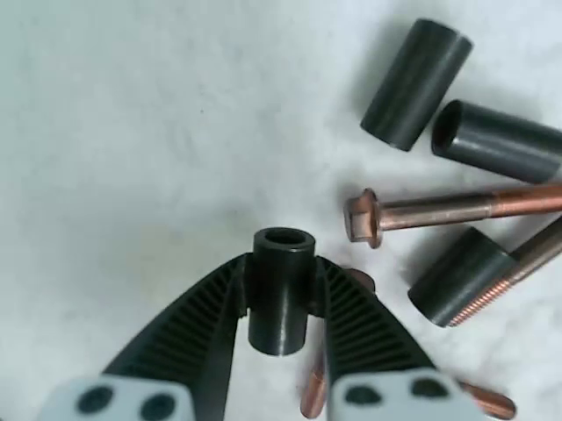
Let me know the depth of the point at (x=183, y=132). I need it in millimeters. 137
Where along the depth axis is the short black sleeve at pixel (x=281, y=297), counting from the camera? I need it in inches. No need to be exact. 5
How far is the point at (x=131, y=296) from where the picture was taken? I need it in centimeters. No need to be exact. 16
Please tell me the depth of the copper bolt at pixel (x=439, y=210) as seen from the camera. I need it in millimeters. 132
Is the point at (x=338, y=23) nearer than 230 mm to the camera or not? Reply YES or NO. YES.
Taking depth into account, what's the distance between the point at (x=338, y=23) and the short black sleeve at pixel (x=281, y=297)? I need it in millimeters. 86
